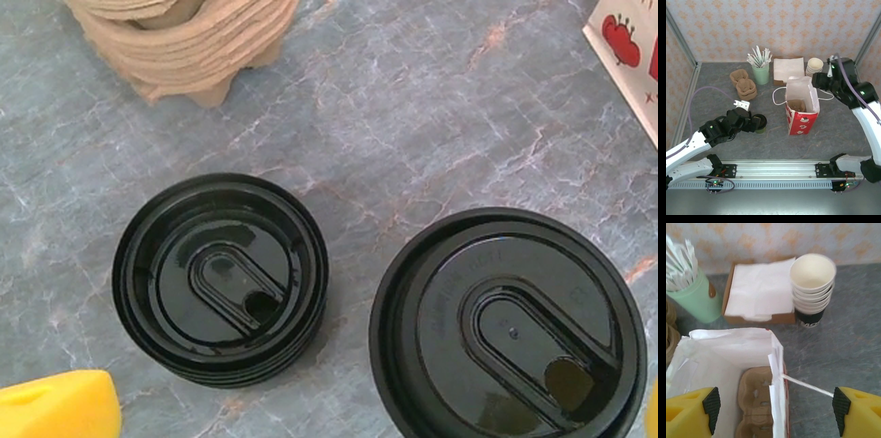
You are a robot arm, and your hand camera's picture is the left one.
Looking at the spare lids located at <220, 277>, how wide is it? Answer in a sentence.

The span of the spare lids located at <220, 277> from edge to edge is 8.9 centimetres.

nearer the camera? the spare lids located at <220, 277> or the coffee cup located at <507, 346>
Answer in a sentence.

Between the spare lids located at <220, 277> and the coffee cup located at <507, 346>, the one closer to the camera is the coffee cup.

